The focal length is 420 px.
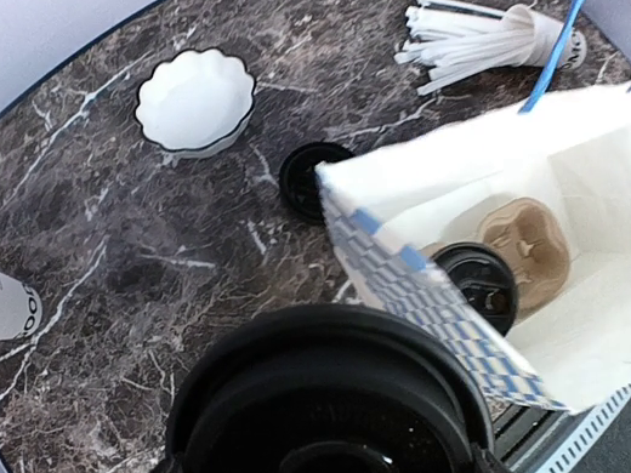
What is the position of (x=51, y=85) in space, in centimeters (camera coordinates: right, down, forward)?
(-37.4, -21.9, 48.5)

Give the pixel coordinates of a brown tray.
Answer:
[532, 246]

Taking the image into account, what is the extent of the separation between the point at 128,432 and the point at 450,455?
40.9 cm

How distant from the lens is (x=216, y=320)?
1.357 feet

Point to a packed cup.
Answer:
[475, 283]

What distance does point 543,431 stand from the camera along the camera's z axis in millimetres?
388

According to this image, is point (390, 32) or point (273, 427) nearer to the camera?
point (273, 427)

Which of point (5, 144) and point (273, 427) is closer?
point (273, 427)

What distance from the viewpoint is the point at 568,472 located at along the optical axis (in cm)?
37.4

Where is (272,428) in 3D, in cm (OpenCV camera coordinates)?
(-1.0, 4.2, 8.4)

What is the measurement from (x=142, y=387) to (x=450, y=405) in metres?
0.391

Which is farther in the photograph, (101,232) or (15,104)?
(15,104)

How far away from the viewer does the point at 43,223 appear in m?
0.433

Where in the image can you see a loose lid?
[308,178]

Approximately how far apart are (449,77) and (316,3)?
0.709 feet

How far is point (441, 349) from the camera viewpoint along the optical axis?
0.092 meters

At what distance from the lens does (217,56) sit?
0.450 m

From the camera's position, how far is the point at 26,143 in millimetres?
460

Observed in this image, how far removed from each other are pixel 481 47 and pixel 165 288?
0.482 meters

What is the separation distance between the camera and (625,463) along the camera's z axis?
373 mm
